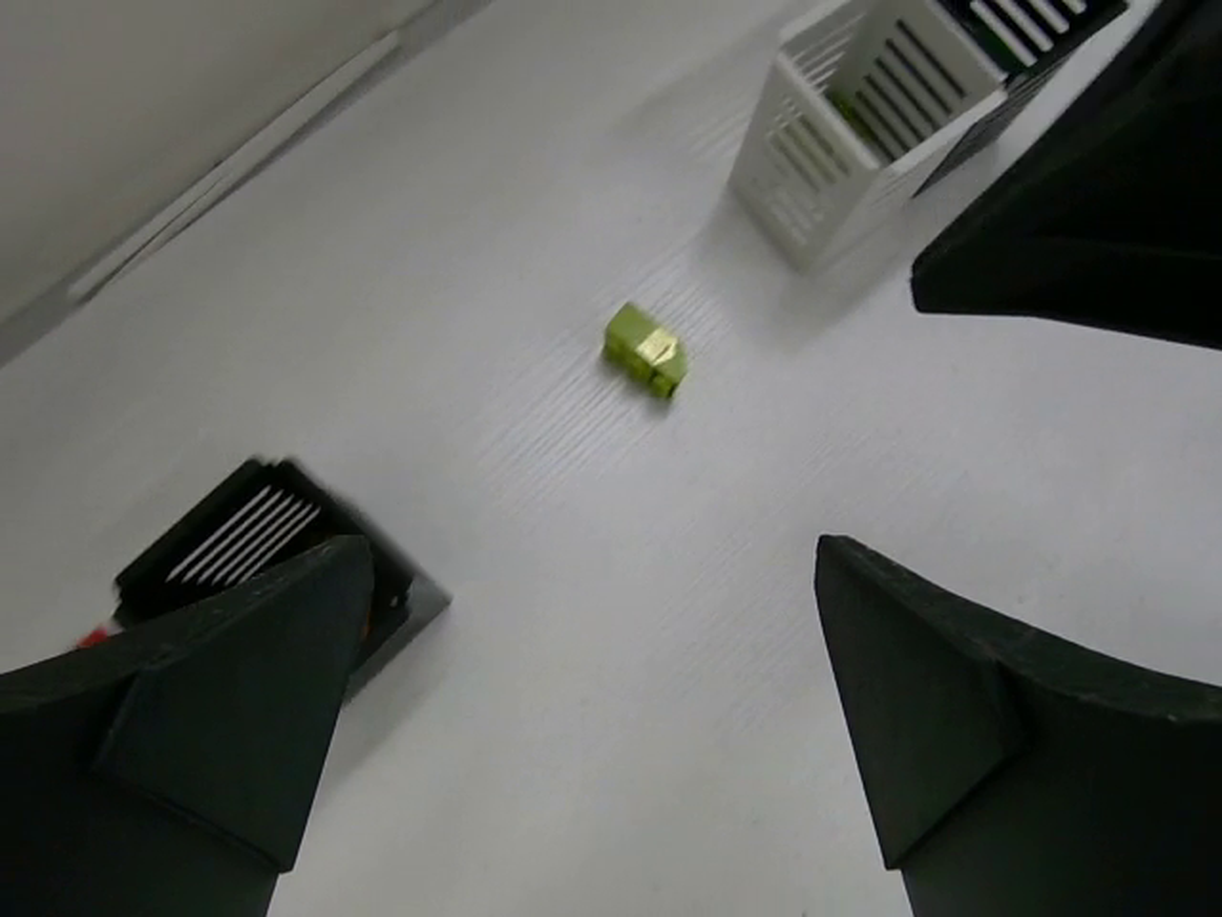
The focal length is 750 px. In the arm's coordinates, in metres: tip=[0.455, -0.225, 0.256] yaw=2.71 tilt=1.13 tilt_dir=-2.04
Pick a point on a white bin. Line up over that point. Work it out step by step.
White bin: at (821, 176)
Going straight down, the gripper lands at: (577, 612)
Error right in the image ≈ 0.116 m
Error up in the image ≈ 0.199 m
Image right, in the arm's axes = (cos(yaw), sin(yaw)) = (cos(2.71), sin(2.71)) = (-0.908, 0.418)
Image up, in the arm's axes = (-sin(yaw), cos(yaw)) = (-0.418, -0.908)
Move = error right * image right + error up * image up = 0.116 * (-0.908, 0.418) + 0.199 * (-0.418, -0.908) = (-0.189, -0.132) m
Goal = tip + move = (0.455, -0.225) + (-0.189, -0.132) = (0.266, -0.357) m
Length of the move = sqrt((-0.189)^2 + (-0.132)^2) = 0.231 m
Lined up already (within 0.02 m)? 0.231 >= 0.02, so no
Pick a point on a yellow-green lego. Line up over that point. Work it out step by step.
Yellow-green lego: at (638, 342)
Going straight down, the gripper lands at: (577, 612)
Error right in the image ≈ 0.031 m
Error up in the image ≈ 0.132 m
Image right, in the arm's axes = (cos(yaw), sin(yaw)) = (cos(2.71), sin(2.71)) = (-0.908, 0.418)
Image up, in the arm's axes = (-sin(yaw), cos(yaw)) = (-0.418, -0.908)
Move = error right * image right + error up * image up = 0.031 * (-0.908, 0.418) + 0.132 * (-0.418, -0.908) = (-0.083, -0.107) m
Goal = tip + move = (0.455, -0.225) + (-0.083, -0.107) = (0.372, -0.332) m
Length of the move = sqrt((-0.083)^2 + (-0.107)^2) = 0.135 m
Lined up already (within 0.02 m)? 0.135 >= 0.02, so no
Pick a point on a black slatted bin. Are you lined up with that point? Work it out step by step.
Black slatted bin: at (270, 514)
Going straight down, the gripper lands at: (577, 612)
Error right in the image ≈ -0.131 m
Error up in the image ≈ 0.038 m
Image right, in the arm's axes = (cos(yaw), sin(yaw)) = (cos(2.71), sin(2.71)) = (-0.908, 0.418)
Image up, in the arm's axes = (-sin(yaw), cos(yaw)) = (-0.418, -0.908)
Move = error right * image right + error up * image up = -0.131 * (-0.908, 0.418) + 0.038 * (-0.418, -0.908) = (0.103, -0.089) m
Goal = tip + move = (0.455, -0.225) + (0.103, -0.089) = (0.558, -0.314) m
Length of the move = sqrt(0.103^2 + (-0.089)^2) = 0.136 m
Lined up (within 0.02 m)? 0.136 >= 0.02, so no
